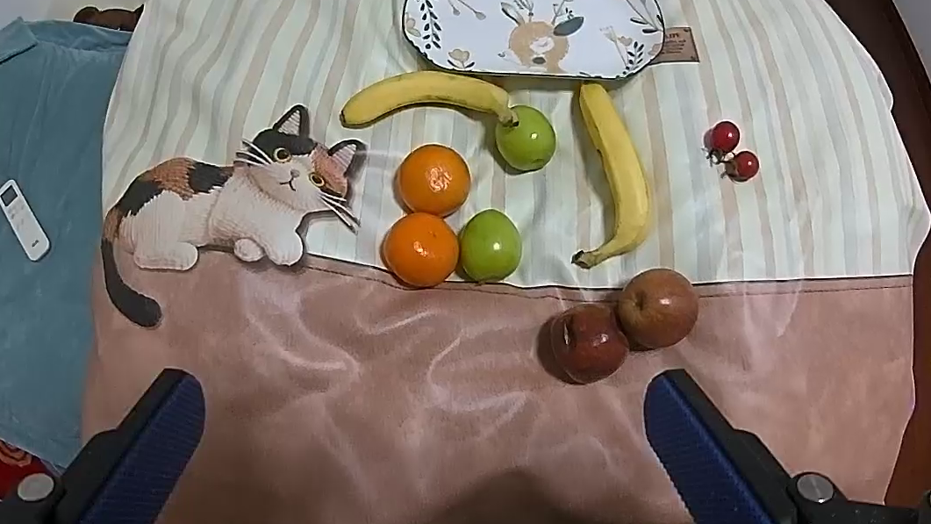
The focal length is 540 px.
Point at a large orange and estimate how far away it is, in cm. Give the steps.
Location: (419, 247)
Edges: (395, 223), (447, 276)
Span in the image = √((447 − 395)² + (276 − 223)²) = 74 px
True span ≈ 6.1 cm
Distance from the camera = focal length × true span ÷ span in the image = 540 × 6.1 ÷ 74 = 44.5 cm
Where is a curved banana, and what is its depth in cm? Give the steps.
Location: (410, 89)
Edges: (349, 99), (508, 96)
Span in the image = √((508 − 349)² + (99 − 96)²) = 159 px
True span ≈ 14.7 cm
Distance from the camera = focal length × true span ÷ span in the image = 540 × 14.7 ÷ 159 = 49.9 cm
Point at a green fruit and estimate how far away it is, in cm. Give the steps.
Location: (488, 240)
Edges: (488, 209), (493, 280)
Span in the image = √((493 − 488)² + (280 − 209)²) = 71 px
True span ≈ 5.9 cm
Distance from the camera = focal length × true span ÷ span in the image = 540 × 5.9 ÷ 71 = 44.9 cm
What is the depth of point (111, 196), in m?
0.491
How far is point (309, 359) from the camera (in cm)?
41.5
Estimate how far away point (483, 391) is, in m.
0.412
